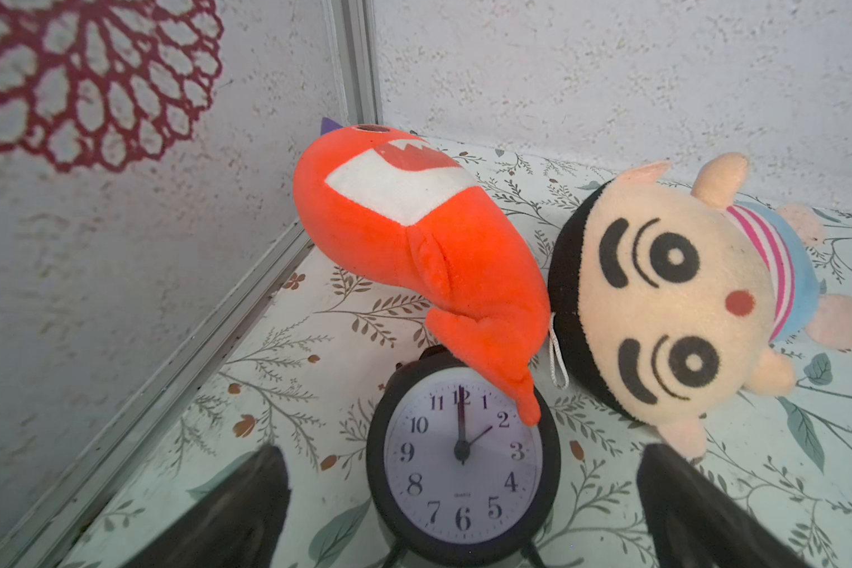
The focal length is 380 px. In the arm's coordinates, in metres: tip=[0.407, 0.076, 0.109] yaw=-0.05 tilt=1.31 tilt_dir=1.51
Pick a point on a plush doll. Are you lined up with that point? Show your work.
Plush doll: at (681, 277)
Where the gripper would land, going straight down: (471, 537)
Offset right in the picture ~ 0.087 m
Offset up in the picture ~ 0.071 m
Picture right, in the arm's axes = (cos(yaw), sin(yaw)) = (cos(-0.05), sin(-0.05)) = (0.999, -0.050)
Picture up, in the arm's axes = (-sin(yaw), cos(yaw)) = (0.050, 0.999)
Move = offset right * picture right + offset up * picture up = 0.087 * (0.999, -0.050) + 0.071 * (0.050, 0.999) = (0.090, 0.067) m
Target = tip + move = (0.407, 0.076) + (0.090, 0.067) = (0.497, 0.143) m
Length of the move = sqrt(0.090**2 + 0.067**2) = 0.112 m
Lined up (within 0.02 m)? 0.112 >= 0.02, so no
